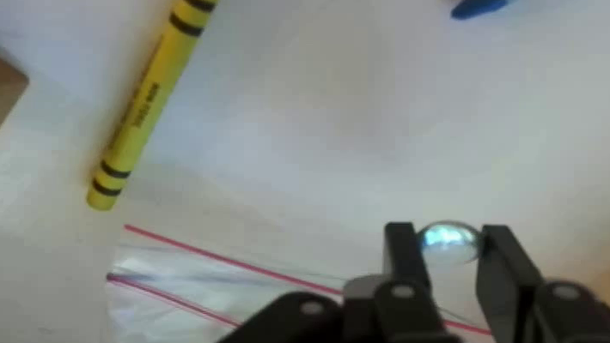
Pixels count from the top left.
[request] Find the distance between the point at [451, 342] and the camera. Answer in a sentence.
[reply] Seen from the camera, the point at [451, 342] lies at a depth of 10.0 centimeters.
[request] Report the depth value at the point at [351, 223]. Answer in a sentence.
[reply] Judging by eye, the point at [351, 223] is 19.7 centimeters from the camera.
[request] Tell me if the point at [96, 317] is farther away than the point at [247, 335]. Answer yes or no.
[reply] yes
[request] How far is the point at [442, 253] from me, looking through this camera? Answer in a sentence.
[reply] Seen from the camera, the point at [442, 253] lies at a depth of 16.4 centimeters.
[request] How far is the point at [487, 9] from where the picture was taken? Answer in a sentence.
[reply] The point at [487, 9] lies at roughly 15.2 centimeters from the camera.
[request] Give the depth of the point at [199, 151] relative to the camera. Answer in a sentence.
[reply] The camera's distance to the point at [199, 151] comes out to 17.4 centimeters.
